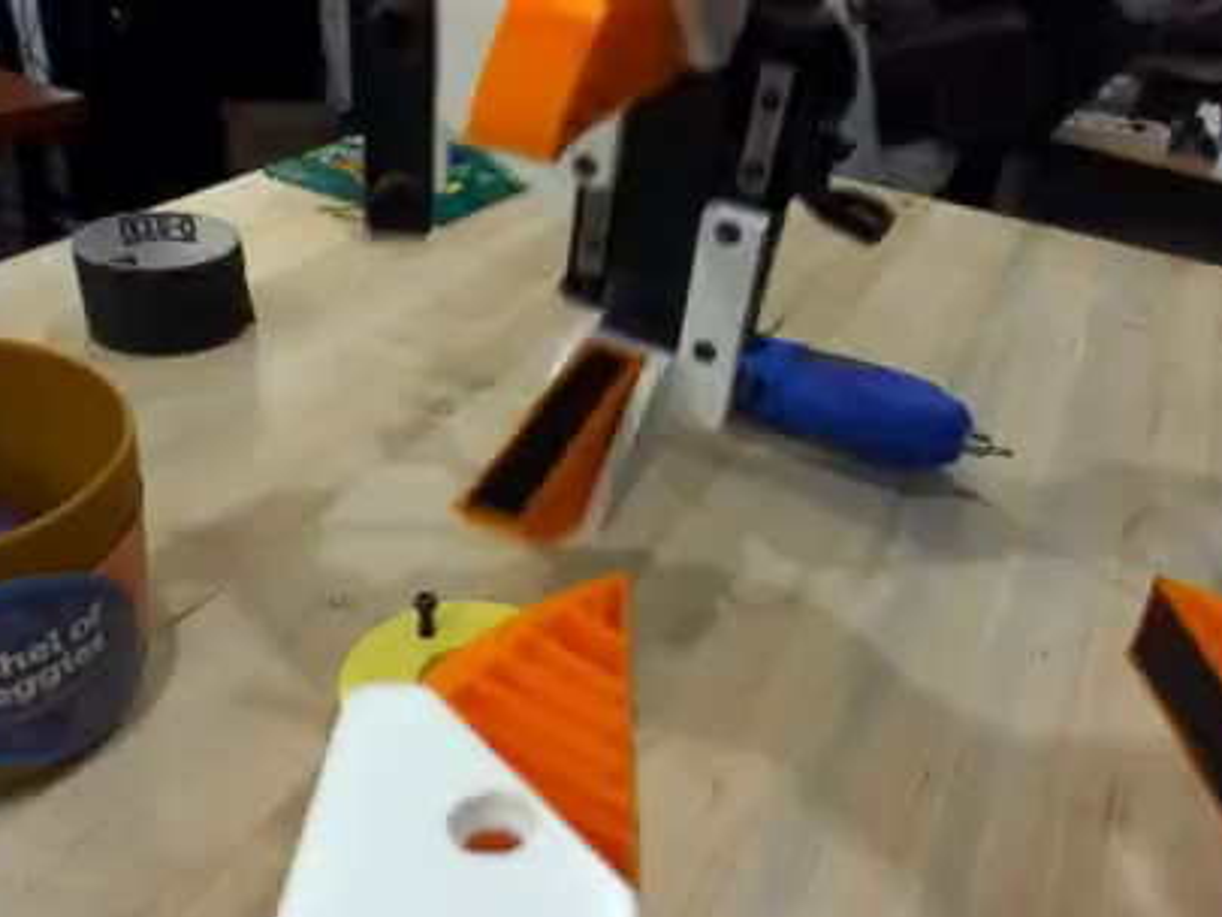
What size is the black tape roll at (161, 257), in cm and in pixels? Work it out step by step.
Actual size ≈ 8.3 cm
Edges: (81, 297), (241, 267)
Apparent size = √((241 − 81)² + (297 − 267)²) = 163 px
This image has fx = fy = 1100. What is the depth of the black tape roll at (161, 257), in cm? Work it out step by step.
Distance from the camera = focal length × actual size / apparent size = 1100 × 8.3 / 163 = 56.0 cm
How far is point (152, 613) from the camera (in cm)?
42.2
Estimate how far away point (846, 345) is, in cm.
68.6
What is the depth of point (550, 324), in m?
0.672
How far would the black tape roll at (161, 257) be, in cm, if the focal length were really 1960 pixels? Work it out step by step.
Distance from the camera = focal length × actual size / apparent size = 1960 × 8.3 / 163 = 99.8 cm
